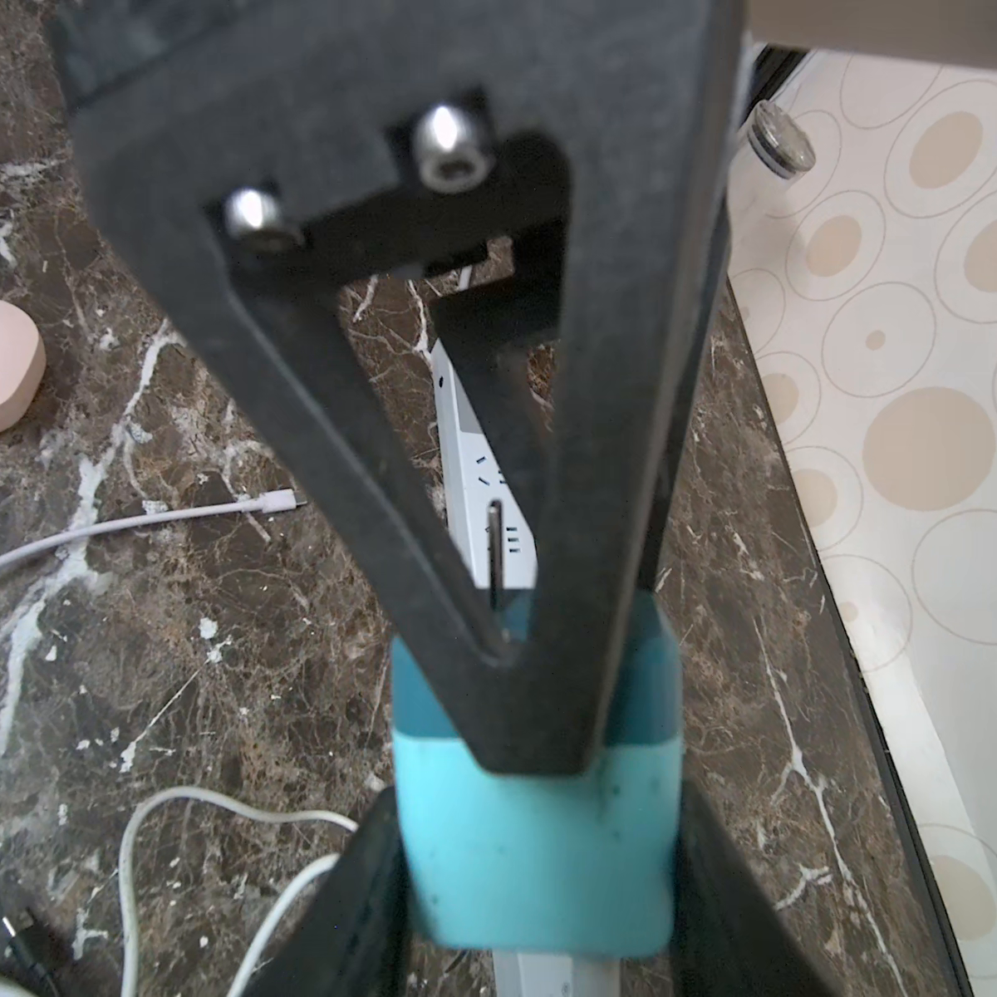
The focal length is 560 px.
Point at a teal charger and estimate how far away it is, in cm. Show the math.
Pixel: (537, 857)
Endpoints: (395, 780), (680, 773)
Size in pixels = √((680 − 395)² + (780 − 773)²) = 285 px
Physical size ≈ 4.0 cm
Depth = focal length × physical size ÷ size in pixels = 560 × 4.0 ÷ 285 = 7.9 cm
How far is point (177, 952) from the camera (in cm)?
22.1
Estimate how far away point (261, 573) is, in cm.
28.9
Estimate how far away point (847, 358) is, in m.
0.566
